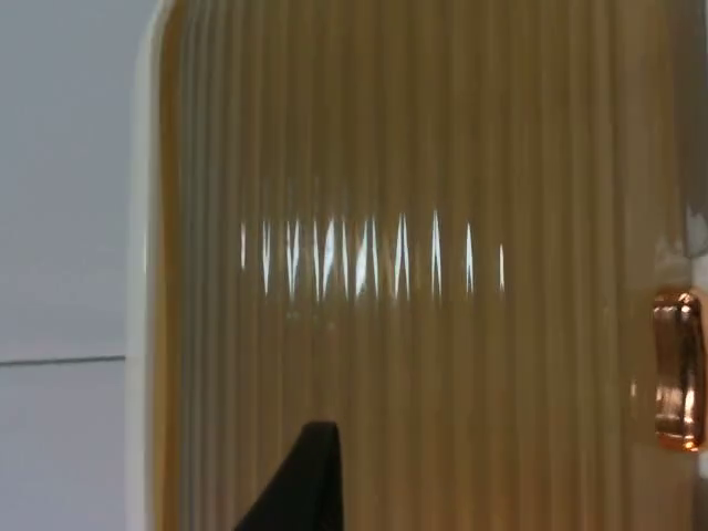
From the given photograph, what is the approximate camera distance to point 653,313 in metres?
0.18

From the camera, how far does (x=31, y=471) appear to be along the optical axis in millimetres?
463

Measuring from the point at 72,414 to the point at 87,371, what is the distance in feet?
0.10

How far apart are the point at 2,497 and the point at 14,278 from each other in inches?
5.74

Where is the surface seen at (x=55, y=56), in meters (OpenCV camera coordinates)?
(-0.200, -0.146, 0.454)

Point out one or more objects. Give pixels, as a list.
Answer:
- ribbed amber lid [420,267]

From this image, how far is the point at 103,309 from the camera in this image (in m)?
0.48

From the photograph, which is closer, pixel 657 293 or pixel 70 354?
pixel 657 293

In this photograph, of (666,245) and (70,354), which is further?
(70,354)

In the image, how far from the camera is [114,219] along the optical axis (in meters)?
0.48

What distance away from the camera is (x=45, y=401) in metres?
0.47

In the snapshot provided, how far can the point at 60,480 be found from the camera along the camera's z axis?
473mm

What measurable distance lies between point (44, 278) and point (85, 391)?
84 millimetres

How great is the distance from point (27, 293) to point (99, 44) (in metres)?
0.18

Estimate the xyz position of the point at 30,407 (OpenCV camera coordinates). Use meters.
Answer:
(-0.220, 0.087, 0.459)

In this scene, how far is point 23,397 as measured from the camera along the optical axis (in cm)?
45.7

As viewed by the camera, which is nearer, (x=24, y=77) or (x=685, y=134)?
(x=685, y=134)

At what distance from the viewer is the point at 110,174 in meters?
0.48
